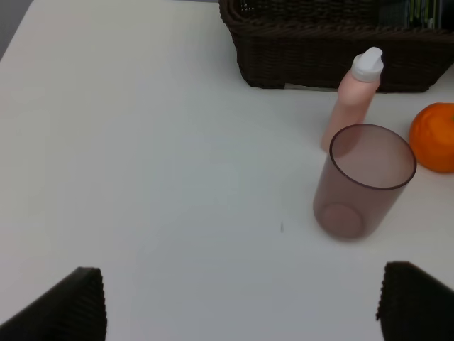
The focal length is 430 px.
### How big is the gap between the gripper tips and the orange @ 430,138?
Approximately 375 millimetres

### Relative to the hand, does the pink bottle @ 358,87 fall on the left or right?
Right

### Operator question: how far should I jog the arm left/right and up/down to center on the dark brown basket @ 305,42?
Right: 78 millimetres, up: 23 millimetres

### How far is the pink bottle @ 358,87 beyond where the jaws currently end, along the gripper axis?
Approximately 300 millimetres

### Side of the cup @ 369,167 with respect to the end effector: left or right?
Right

